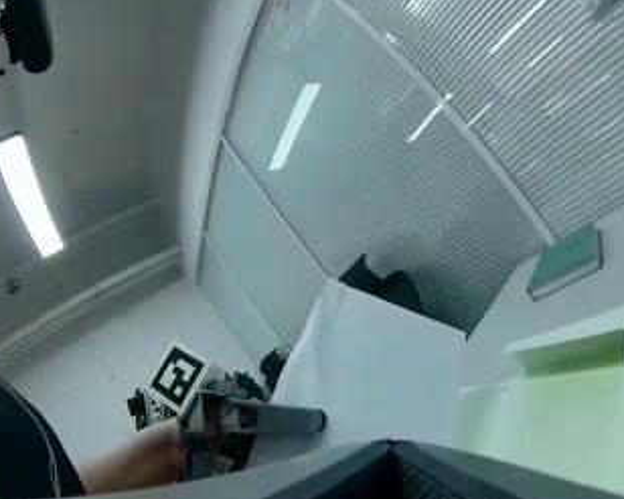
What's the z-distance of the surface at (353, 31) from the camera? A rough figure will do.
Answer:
1120 millimeters
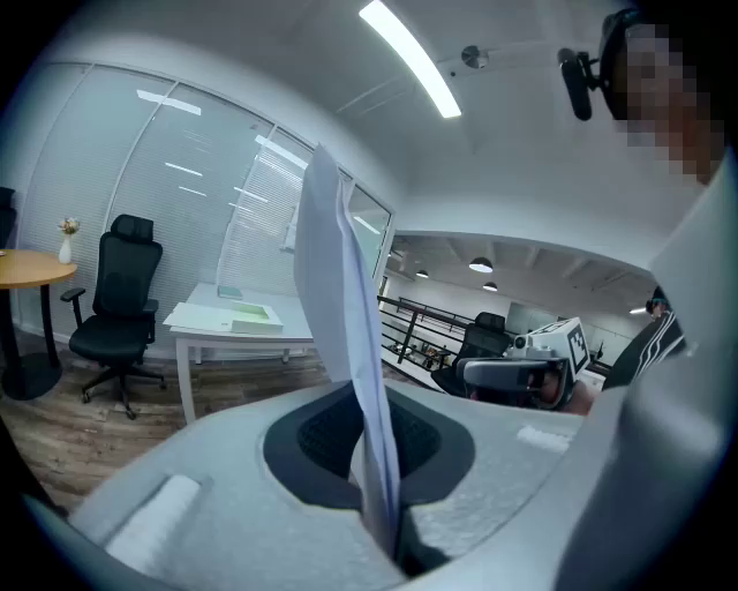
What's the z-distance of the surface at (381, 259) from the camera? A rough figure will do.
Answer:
2786 millimeters
